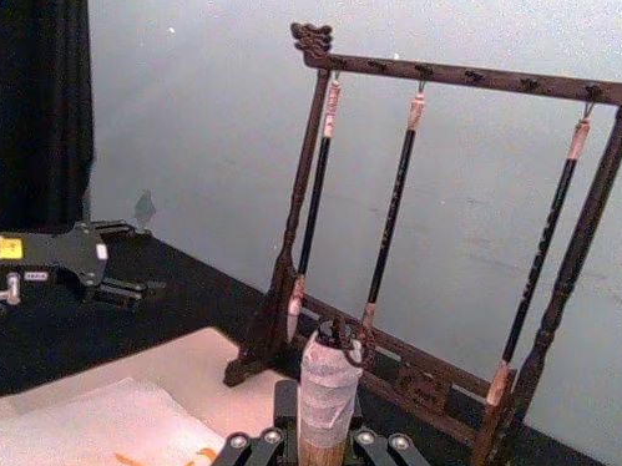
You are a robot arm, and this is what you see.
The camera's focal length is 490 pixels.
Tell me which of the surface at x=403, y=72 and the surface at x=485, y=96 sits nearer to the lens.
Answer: The closer one is the surface at x=403, y=72.
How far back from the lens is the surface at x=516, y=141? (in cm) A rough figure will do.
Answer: I'd estimate 51 cm.
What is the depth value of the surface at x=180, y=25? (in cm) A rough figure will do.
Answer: Its depth is about 80 cm.
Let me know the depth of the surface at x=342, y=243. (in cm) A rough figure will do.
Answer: Close to 66 cm.
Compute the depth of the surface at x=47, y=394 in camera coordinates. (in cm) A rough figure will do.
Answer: The depth is 45 cm.
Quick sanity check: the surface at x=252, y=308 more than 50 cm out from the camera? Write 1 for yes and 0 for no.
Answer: 1
